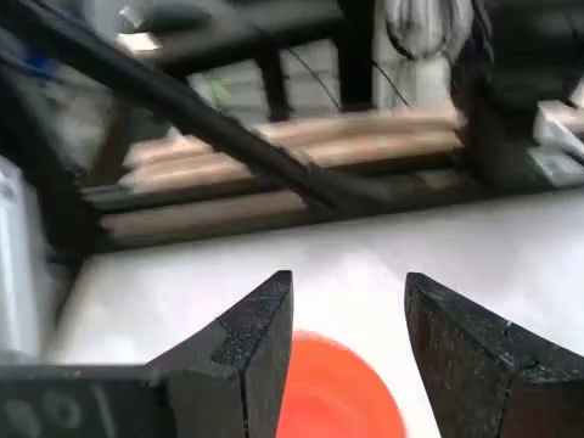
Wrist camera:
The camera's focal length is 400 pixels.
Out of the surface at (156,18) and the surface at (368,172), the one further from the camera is the surface at (156,18).
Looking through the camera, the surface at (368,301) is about 28.6 centimetres away.
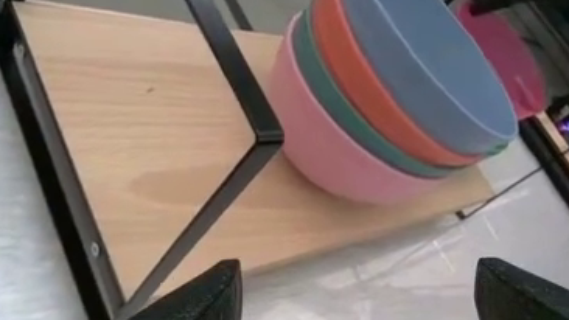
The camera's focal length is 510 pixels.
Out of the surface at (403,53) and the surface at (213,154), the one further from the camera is the surface at (213,154).
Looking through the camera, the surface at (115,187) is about 26.7 centimetres away.
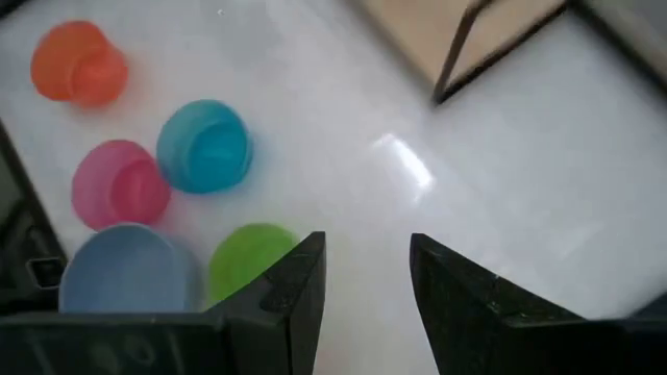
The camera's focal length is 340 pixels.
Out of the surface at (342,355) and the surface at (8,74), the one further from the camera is the surface at (8,74).
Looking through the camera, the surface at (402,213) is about 41.4 centimetres away.
